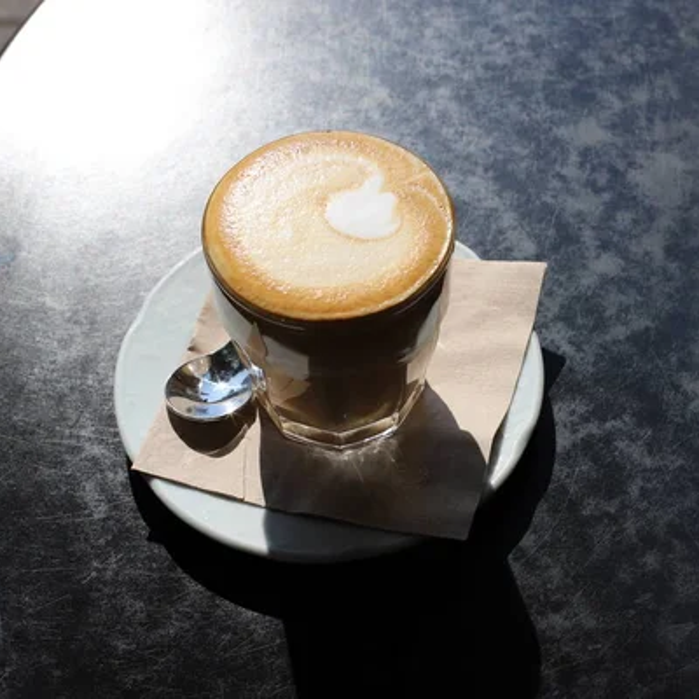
In this photo, of the spot at (666, 145) and the glass cup rim, the one closer to the camera is the glass cup rim.
Checking the spot at (387, 83) against the white saucer, the farther from the camera turns out to be the spot at (387, 83).
From the glass coffee cup at (332, 278) to the brown paper napkin at (395, 463) it is three inches.
The camera sees the metal spoon at a depth of twenty-three inches.
Checking the glass coffee cup against the spot at (518, 46), the farther from the camera turns out to be the spot at (518, 46).
From the viewpoint of this photo, the spot at (352, 456) is twenty-two inches away.
The depth of the glass cup base is twenty-three inches.
The image puts the brown paper napkin at a depth of twenty-two inches.
